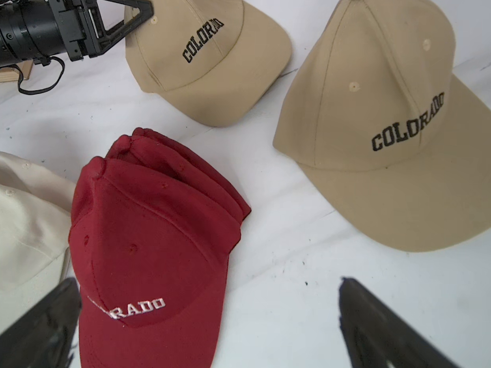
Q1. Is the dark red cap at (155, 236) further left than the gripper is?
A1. yes

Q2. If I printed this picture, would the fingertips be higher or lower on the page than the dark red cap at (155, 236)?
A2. lower

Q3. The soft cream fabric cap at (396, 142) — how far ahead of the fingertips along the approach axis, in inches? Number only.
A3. 6.1

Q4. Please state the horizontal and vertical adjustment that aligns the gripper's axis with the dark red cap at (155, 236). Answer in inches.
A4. 1.7 to the left, 2.7 down

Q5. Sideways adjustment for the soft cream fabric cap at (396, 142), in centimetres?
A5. 17.0 to the right

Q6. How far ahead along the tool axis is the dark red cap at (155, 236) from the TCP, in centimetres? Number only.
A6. 9.6

